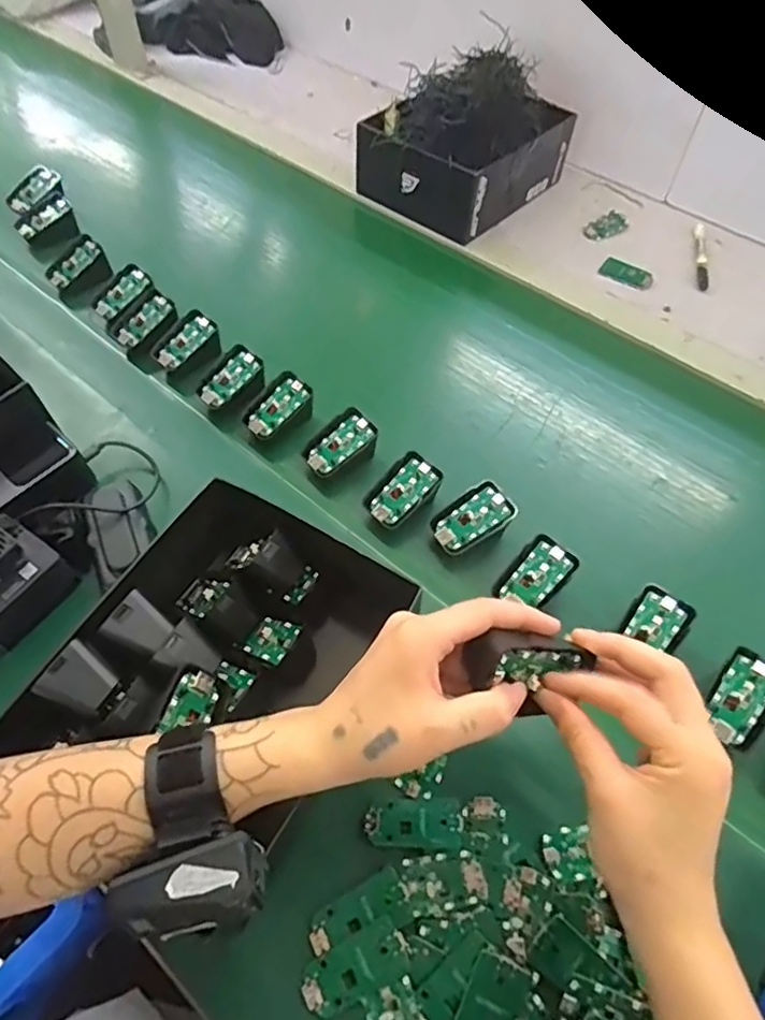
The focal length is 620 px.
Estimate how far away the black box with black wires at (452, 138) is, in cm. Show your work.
Edge pixels: (373, 202), (533, 64)
Physical span parallel to the image plane ≈ 27.5 cm
Span in pixels = sqrt((533 - 373)^2 + (202 - 64)^2) = 211 px
Distance from the camera = focal length * physical span / span in pixels = 620 * 27.5 / 211 = 80.8 cm
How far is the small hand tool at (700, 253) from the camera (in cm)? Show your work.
Edge pixels: (699, 223), (703, 293)
Physical span parallel to the image plane ≈ 8.9 cm
Span in pixels = sqrt((703 - 699)^2 + (293 - 223)^2) = 70 px
Distance from the camera = focal length * physical span / span in pixels = 620 * 8.9 / 70 = 78.8 cm
